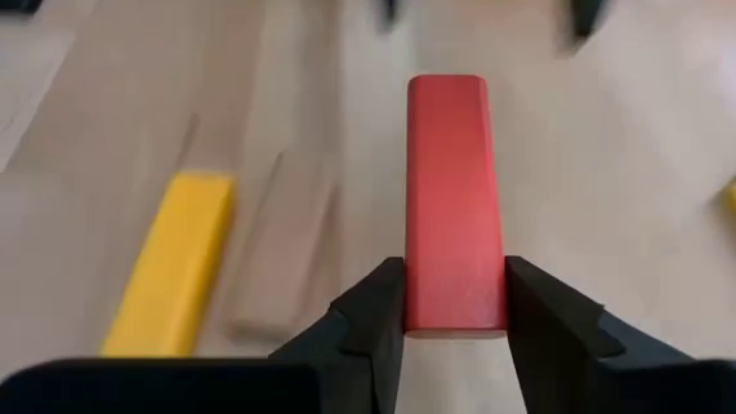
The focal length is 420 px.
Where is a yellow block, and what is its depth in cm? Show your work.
Position in the image: (152, 332)
Endpoints: (140, 255), (212, 284)
Size in pixels = √((212 − 140)² + (284 − 255)²) = 78 px
Real size ≈ 2.6 cm
Distance = focal length × real size ÷ size in pixels = 420 × 2.6 ÷ 78 = 14.0 cm
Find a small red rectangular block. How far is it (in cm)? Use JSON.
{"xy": [456, 297], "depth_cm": 9.6}
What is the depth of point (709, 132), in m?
0.230
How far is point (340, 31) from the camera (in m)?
0.245
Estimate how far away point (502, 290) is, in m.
0.097
